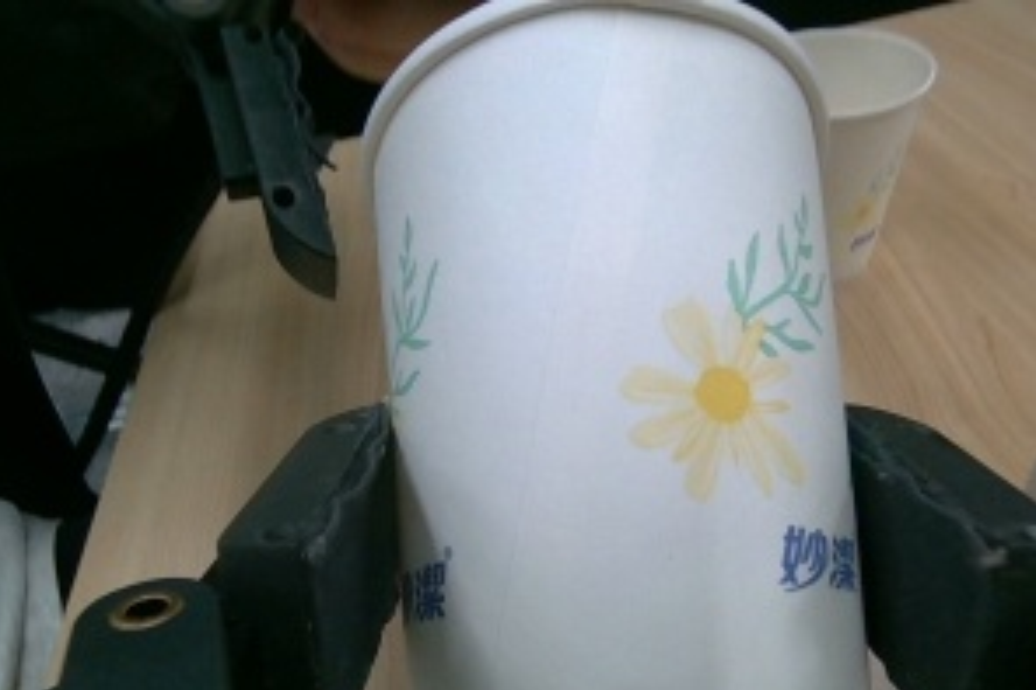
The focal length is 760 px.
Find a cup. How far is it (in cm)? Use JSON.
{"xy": [617, 404], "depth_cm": 6.8}
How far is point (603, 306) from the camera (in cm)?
7.1
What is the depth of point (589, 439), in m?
0.07
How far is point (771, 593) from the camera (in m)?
0.07
